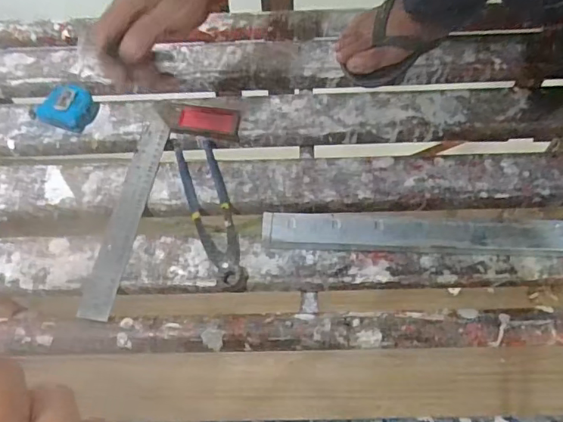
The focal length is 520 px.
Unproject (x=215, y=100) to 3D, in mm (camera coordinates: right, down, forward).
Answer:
(-92, -154, 729)

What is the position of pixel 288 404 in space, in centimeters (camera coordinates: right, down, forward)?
(2.8, 76.4, 207.3)

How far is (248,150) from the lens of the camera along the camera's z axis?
0.708 meters

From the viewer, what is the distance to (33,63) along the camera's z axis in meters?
0.778

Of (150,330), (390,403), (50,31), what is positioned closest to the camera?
(150,330)

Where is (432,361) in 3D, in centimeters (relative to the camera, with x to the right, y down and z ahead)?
(57.9, 57.9, 201.3)

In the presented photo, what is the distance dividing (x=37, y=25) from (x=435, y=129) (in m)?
0.631

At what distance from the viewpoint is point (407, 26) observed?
729mm

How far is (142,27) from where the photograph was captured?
454 mm

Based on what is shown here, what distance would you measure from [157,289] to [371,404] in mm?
1606

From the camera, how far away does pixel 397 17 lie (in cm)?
73.1

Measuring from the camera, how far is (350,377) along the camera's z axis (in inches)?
80.20

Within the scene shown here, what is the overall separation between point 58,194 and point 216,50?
0.994ft

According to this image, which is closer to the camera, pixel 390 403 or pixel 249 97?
pixel 249 97

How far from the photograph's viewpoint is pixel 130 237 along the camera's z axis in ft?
2.069

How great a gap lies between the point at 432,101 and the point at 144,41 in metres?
0.411

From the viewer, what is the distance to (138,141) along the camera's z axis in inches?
27.40

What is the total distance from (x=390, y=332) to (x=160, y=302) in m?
1.621

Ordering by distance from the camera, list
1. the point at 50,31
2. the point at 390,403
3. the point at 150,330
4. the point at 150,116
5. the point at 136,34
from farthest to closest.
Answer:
the point at 390,403 → the point at 50,31 → the point at 150,116 → the point at 150,330 → the point at 136,34

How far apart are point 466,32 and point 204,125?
393 mm

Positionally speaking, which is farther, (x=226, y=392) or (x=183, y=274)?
(x=226, y=392)

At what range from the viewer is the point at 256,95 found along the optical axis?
73.8 centimetres

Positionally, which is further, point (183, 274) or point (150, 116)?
point (150, 116)
